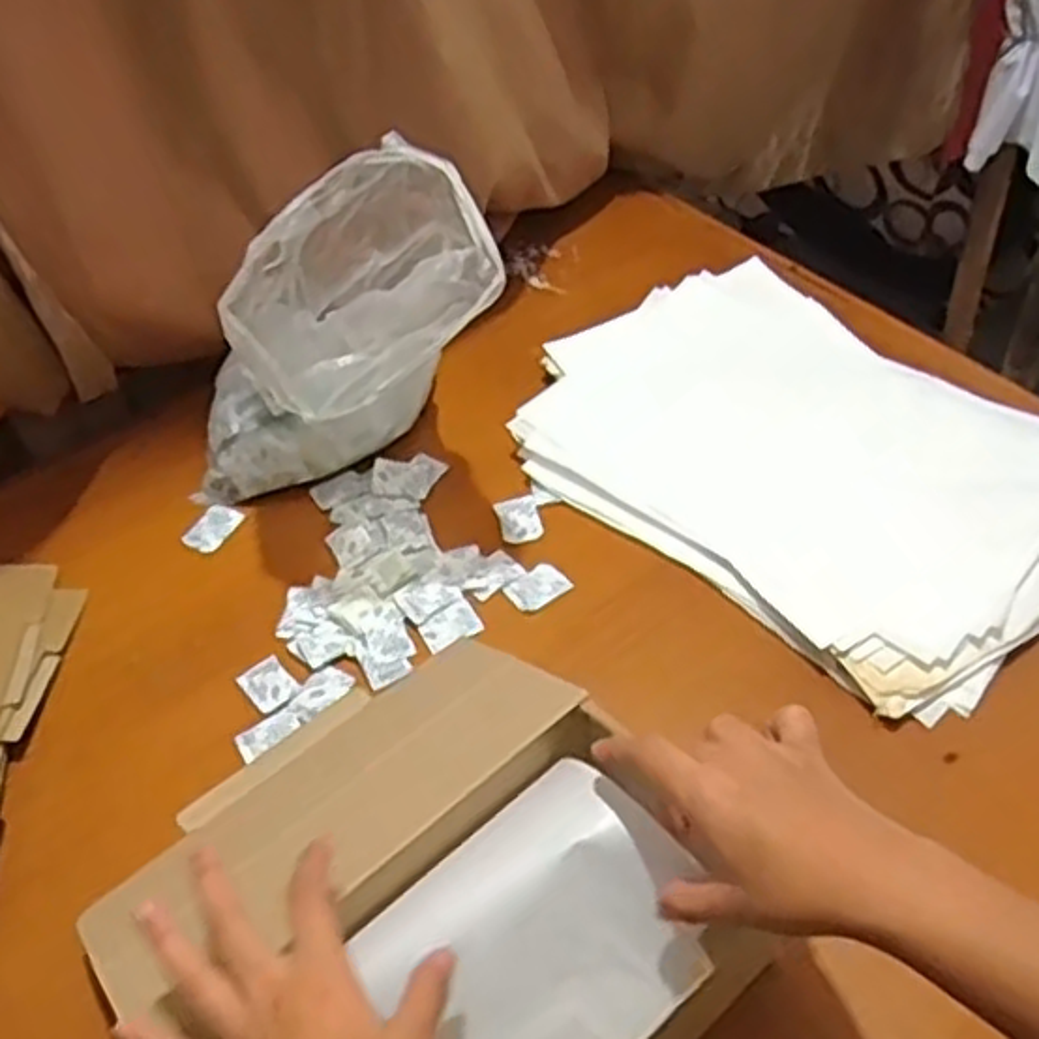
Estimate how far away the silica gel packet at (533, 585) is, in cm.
73.5
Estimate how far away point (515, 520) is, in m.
0.772
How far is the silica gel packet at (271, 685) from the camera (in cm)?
69.6
